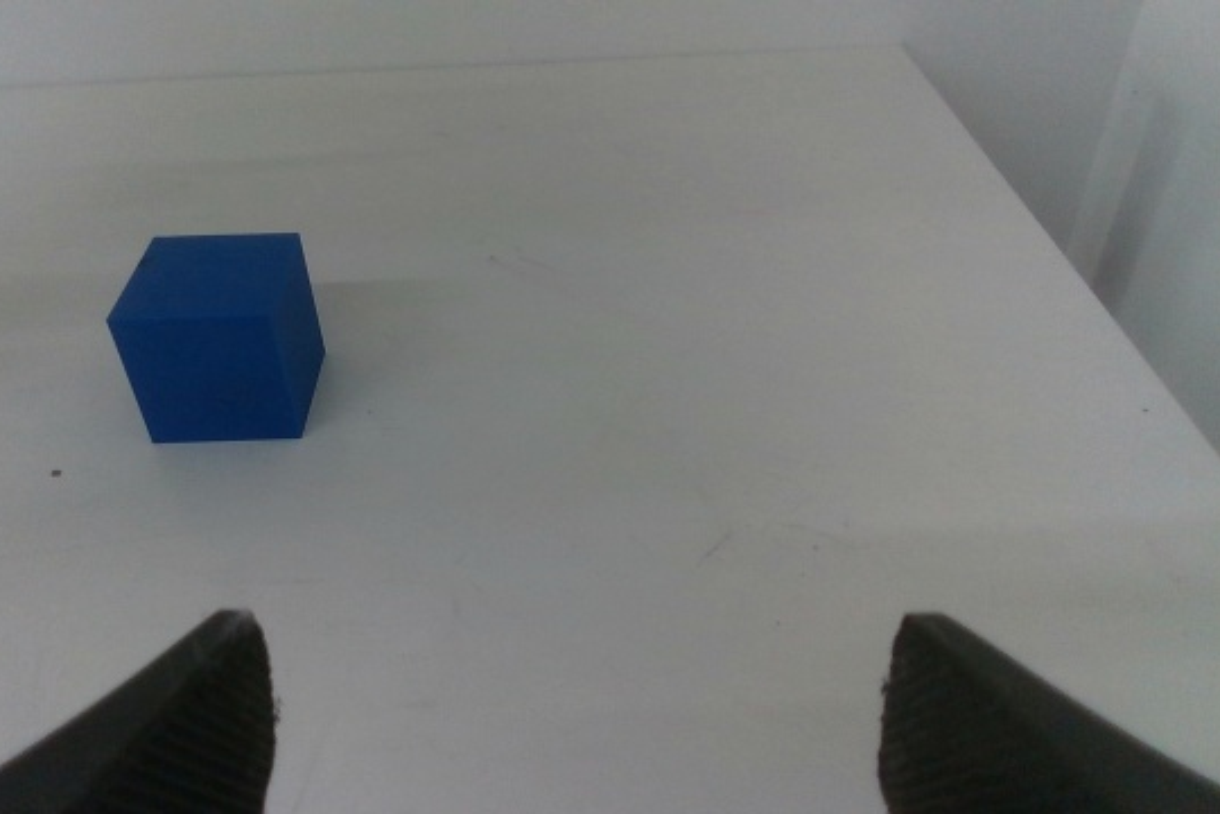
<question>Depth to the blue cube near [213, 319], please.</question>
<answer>31.5 centimeters</answer>
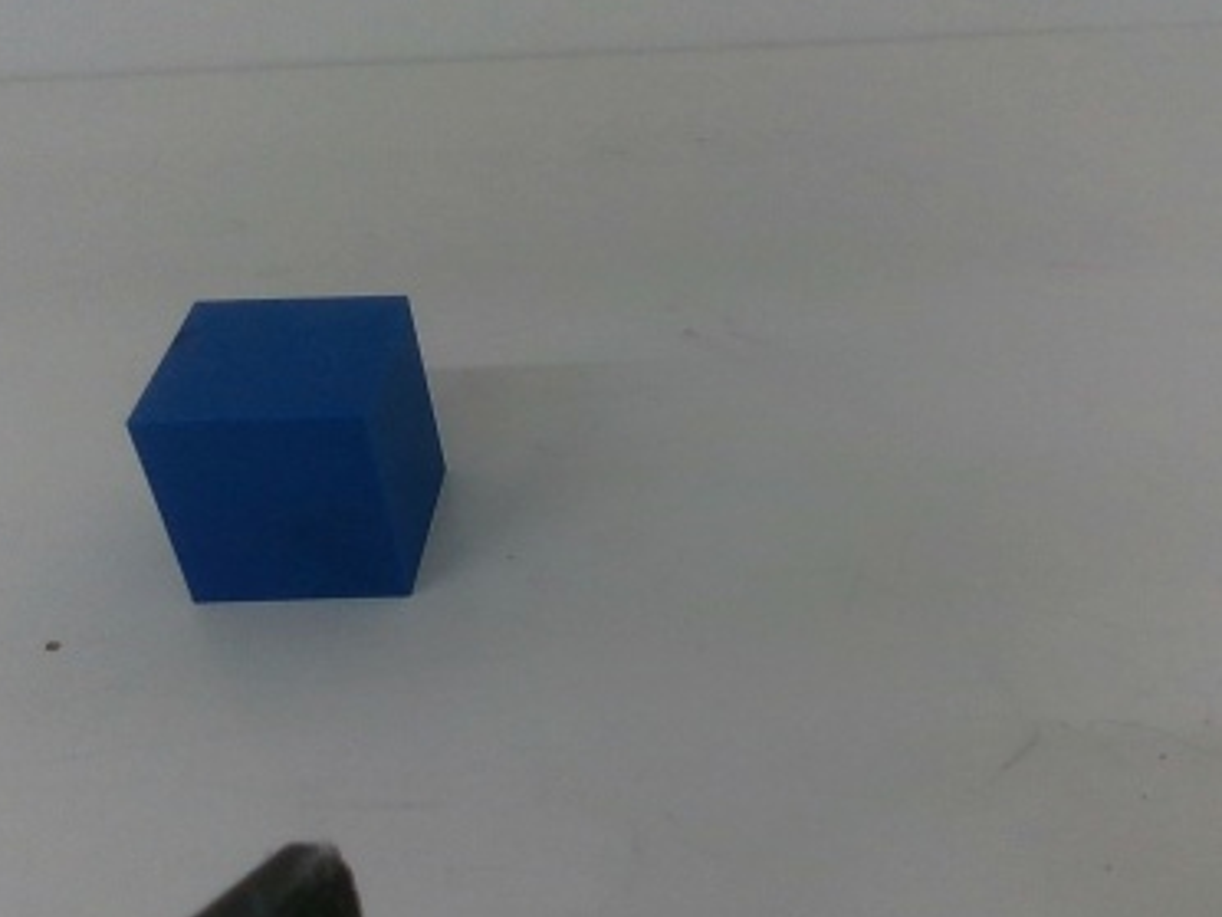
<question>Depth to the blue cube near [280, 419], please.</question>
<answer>31.4 centimeters</answer>
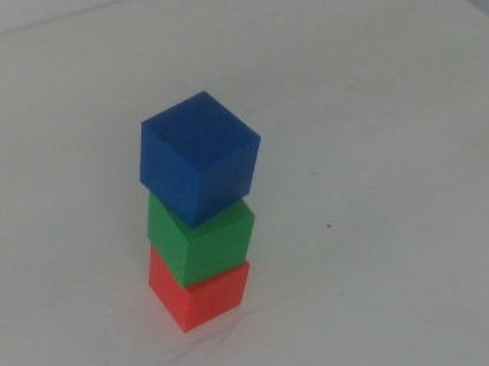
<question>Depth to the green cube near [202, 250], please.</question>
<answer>44.7 centimeters</answer>
